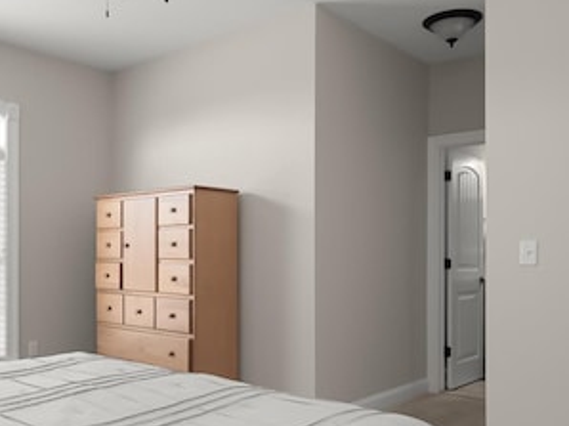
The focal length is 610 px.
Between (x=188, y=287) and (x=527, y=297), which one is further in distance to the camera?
(x=188, y=287)

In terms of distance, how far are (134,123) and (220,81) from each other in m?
0.97

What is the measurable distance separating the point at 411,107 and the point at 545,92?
2.02 meters

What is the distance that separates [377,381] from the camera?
15.2ft

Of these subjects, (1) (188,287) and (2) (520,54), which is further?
(1) (188,287)

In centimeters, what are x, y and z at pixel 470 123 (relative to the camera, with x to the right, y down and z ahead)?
(149, -72, 526)

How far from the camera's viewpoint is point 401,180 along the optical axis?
5.06 meters

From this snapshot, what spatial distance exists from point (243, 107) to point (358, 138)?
85 centimetres

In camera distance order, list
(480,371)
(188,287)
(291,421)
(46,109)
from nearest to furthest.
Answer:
(291,421), (188,287), (46,109), (480,371)

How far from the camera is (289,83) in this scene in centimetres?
423

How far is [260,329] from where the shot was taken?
4.26 m

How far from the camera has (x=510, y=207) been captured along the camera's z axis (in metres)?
3.31

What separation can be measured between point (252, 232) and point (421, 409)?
185 cm

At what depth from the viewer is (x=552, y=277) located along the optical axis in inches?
125

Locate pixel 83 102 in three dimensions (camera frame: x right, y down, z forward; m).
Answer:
(-1.71, -0.93, 5.06)

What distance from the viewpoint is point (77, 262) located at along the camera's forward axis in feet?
16.0

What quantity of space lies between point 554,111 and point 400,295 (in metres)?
2.13

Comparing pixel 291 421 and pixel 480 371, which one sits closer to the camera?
pixel 291 421

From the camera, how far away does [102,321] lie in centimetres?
457

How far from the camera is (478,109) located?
5.22 meters

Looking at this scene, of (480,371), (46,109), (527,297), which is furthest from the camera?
(480,371)

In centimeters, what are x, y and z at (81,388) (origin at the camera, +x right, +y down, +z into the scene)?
(-74, 64, 214)

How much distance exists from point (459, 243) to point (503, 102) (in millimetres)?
2314
